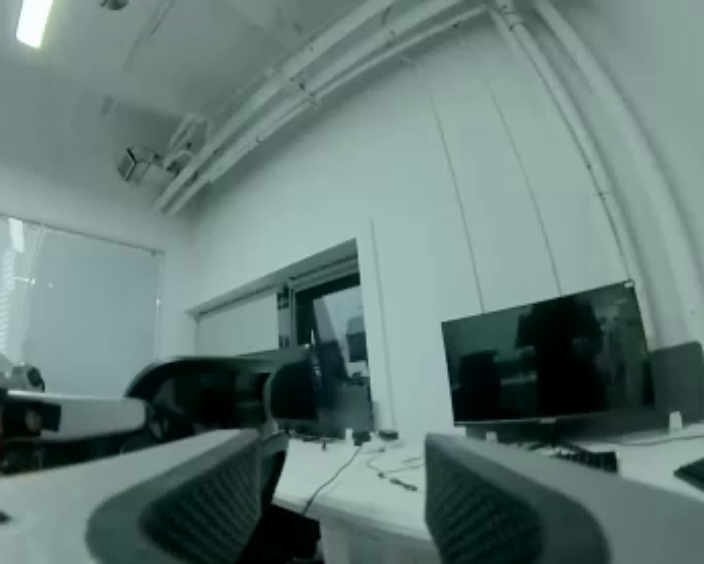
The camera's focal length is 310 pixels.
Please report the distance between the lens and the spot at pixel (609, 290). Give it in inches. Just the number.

28.7

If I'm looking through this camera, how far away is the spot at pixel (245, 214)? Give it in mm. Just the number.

2385

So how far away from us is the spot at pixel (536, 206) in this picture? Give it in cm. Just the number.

110.3

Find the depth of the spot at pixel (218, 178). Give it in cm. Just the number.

284.3

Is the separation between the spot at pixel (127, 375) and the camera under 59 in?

No

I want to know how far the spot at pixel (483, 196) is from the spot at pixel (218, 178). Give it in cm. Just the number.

256.0

